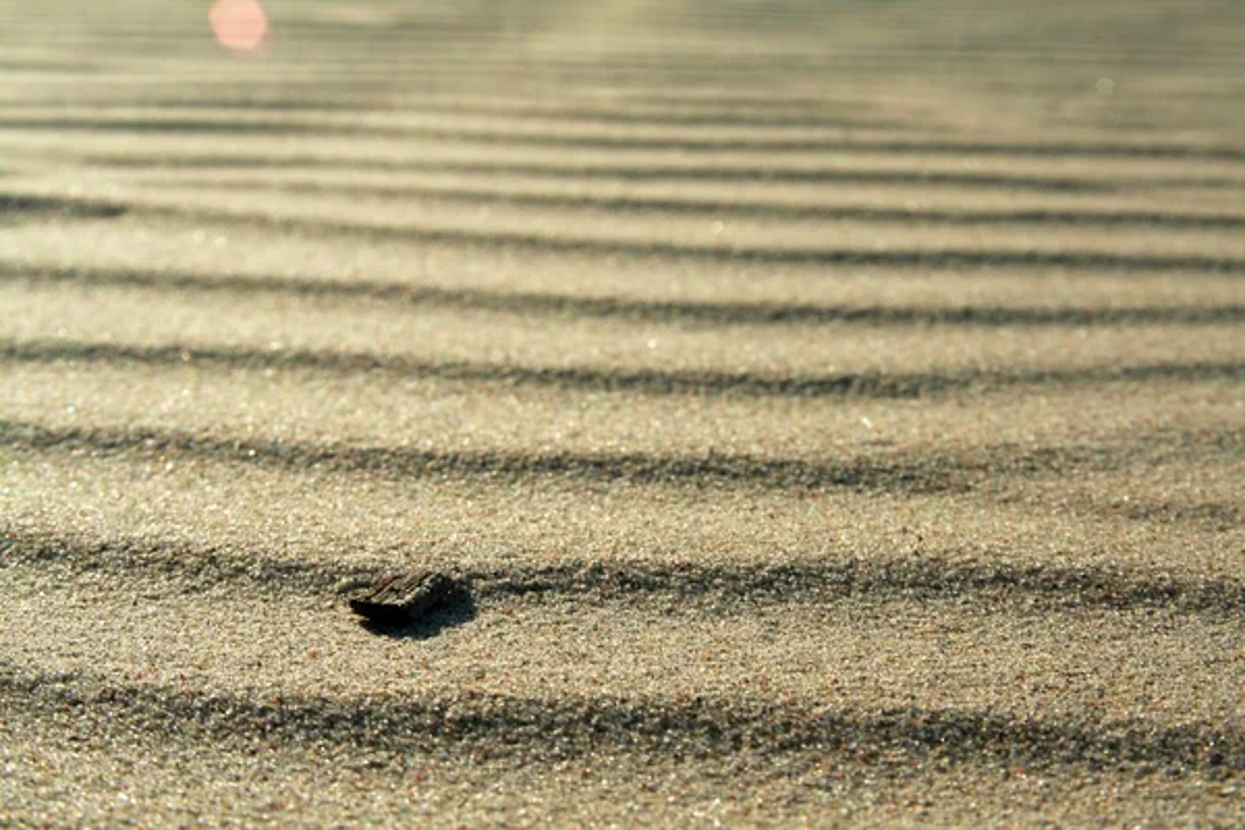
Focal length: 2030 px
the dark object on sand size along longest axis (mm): 24
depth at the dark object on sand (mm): 417
